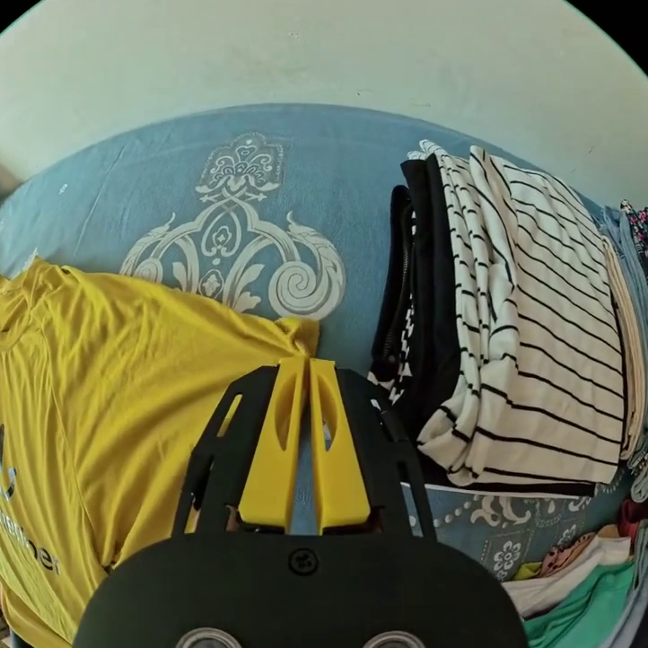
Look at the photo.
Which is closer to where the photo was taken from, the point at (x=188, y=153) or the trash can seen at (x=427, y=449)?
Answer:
Not visible
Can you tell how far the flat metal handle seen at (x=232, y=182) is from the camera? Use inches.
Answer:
Flat metal handle not visible
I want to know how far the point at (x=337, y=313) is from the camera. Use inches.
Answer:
10.3
